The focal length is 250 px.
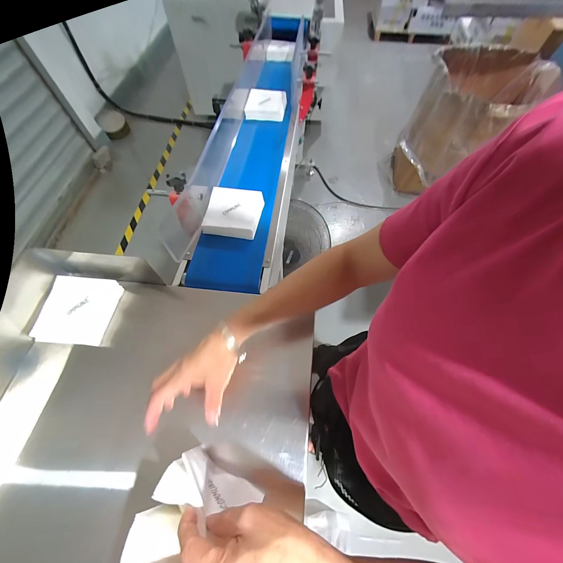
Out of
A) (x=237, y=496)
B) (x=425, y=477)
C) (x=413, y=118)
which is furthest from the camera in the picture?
(x=413, y=118)

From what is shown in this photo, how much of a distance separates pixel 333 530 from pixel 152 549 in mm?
1015

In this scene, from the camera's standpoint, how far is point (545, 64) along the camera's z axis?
1401 millimetres

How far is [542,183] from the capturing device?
153mm

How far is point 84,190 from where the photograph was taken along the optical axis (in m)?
1.813

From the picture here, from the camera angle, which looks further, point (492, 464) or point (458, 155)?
point (458, 155)

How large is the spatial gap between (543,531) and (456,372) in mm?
79

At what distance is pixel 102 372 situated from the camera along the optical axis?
0.591 meters

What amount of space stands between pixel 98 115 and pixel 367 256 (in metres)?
2.574

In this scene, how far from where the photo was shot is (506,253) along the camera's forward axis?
162 millimetres

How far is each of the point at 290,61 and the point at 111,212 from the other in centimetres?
177.2

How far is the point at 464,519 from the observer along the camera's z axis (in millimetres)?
159

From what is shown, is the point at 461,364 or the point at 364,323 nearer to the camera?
the point at 461,364

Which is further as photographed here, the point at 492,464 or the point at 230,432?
the point at 230,432

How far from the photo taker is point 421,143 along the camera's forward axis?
60.47 inches

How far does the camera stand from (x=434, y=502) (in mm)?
177

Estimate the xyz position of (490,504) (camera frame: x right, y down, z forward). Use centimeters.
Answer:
(12.3, 13.1, 14.7)

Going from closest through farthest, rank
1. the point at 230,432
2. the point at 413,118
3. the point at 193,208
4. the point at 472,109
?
the point at 193,208, the point at 230,432, the point at 472,109, the point at 413,118

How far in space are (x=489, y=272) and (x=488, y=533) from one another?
157 millimetres

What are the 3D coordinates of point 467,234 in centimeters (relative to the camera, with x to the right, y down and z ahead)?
(13.7, -3.5, 18.4)

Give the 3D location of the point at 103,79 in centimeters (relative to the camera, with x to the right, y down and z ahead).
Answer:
(-145.4, -164.5, 203.1)

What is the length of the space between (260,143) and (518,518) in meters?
0.965

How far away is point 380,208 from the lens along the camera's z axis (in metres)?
1.783
